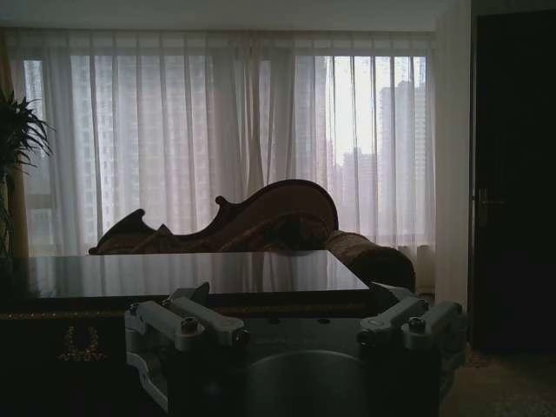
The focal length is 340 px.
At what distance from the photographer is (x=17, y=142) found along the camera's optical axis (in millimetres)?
2188

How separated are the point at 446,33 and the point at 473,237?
1391 millimetres

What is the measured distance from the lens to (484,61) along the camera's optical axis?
192.6 centimetres

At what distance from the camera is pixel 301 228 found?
2.048 metres

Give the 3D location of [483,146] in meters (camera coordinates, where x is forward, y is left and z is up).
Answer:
(1.959, -1.221, 0.372)

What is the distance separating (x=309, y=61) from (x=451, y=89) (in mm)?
1187

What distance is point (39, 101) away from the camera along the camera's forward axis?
277.7 cm

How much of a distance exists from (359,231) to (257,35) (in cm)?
188.3

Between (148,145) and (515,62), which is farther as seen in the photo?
(148,145)

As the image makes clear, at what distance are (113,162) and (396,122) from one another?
244.3cm

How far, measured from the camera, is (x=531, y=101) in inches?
74.99

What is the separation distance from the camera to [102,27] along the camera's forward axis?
8.499 ft

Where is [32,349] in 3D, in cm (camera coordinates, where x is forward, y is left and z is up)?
(66.0, 47.4, -27.4)

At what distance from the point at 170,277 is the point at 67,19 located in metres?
2.610

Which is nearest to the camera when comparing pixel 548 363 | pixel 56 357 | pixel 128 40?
pixel 56 357

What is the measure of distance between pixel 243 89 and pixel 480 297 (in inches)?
90.90

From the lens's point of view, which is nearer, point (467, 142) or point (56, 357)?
point (56, 357)

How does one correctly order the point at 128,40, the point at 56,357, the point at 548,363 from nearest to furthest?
1. the point at 56,357
2. the point at 548,363
3. the point at 128,40

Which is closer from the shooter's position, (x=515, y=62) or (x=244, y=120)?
(x=515, y=62)

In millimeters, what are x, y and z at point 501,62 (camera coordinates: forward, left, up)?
(1913, -1298, 839)

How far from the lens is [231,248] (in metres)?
2.066

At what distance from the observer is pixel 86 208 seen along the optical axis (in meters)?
2.839

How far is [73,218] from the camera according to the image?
111.78 inches
